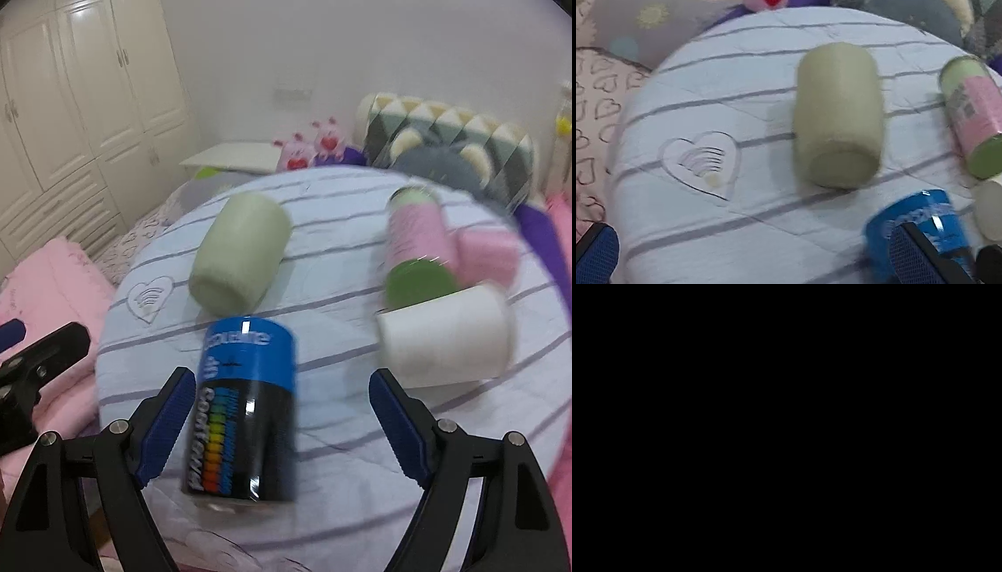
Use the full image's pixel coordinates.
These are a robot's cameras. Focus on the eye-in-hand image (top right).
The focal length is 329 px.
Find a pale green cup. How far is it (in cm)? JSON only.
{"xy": [836, 114], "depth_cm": 22.3}
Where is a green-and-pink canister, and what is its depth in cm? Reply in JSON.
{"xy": [980, 119], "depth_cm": 25.3}
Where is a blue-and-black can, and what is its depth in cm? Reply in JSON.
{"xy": [939, 222], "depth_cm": 16.2}
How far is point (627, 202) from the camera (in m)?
0.229
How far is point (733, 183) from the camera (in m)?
0.244
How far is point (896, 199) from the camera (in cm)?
24.6
